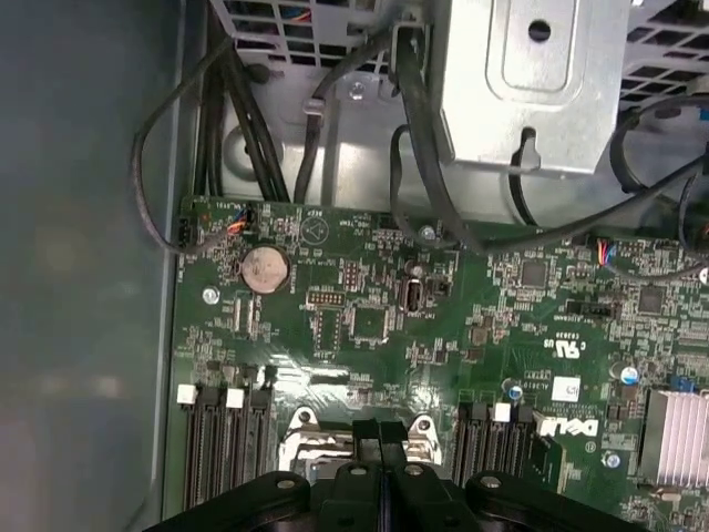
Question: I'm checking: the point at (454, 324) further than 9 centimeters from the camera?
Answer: yes

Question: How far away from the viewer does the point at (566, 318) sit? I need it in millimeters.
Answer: Approximately 208 millimeters.

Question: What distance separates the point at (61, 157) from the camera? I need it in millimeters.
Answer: The camera is 109 millimeters from the point at (61, 157).

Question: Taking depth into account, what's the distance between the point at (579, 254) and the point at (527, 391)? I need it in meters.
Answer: About 0.070 meters, straight-line.

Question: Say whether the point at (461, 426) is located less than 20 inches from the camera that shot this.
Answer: yes

